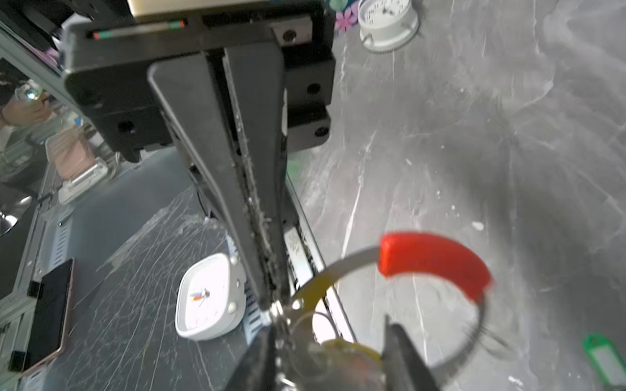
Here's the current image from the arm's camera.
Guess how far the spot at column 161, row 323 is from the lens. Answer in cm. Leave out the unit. 52
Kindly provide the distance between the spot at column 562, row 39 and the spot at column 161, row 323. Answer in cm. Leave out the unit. 72
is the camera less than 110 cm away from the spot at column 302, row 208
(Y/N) Y
